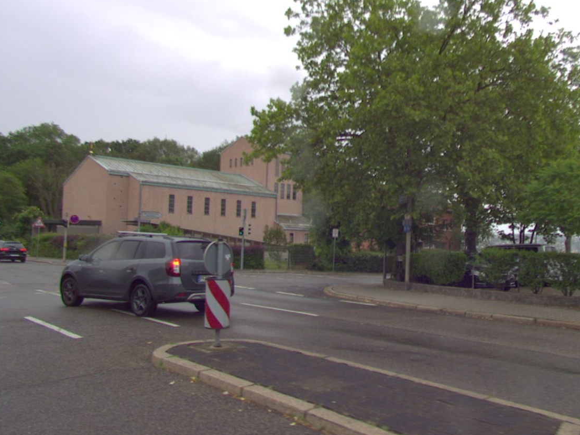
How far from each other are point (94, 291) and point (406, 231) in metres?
11.6

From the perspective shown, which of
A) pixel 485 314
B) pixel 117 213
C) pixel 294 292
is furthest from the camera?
pixel 117 213

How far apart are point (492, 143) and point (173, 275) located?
36.8ft

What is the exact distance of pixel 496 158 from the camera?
608 inches

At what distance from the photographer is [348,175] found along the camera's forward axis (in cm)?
2064

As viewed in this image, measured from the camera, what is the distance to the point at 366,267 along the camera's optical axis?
4474 centimetres

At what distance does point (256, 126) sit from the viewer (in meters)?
17.7

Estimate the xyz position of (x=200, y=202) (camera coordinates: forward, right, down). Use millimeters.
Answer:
(70694, -11535, -1967)

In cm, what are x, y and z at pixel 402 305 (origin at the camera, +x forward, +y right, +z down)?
(1396, 307, 234)

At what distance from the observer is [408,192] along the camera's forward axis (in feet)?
52.3

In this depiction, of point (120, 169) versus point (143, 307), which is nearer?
point (143, 307)

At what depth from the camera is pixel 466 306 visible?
1281cm

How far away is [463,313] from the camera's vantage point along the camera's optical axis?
1219 cm

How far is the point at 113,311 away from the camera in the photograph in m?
11.0

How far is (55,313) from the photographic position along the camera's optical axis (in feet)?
35.2

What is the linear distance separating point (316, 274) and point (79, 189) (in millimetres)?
45497

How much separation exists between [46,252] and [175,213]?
21.8 m

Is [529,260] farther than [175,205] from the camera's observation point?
No

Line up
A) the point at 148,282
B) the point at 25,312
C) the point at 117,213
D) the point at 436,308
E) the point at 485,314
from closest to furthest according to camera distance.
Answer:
the point at 148,282 → the point at 25,312 → the point at 485,314 → the point at 436,308 → the point at 117,213

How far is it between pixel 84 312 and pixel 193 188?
59.9 meters

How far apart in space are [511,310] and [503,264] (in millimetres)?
2361

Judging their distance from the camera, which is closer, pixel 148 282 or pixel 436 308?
pixel 148 282

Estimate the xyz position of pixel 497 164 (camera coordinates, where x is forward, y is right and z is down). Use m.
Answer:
(15.62, 6.45, -1.60)
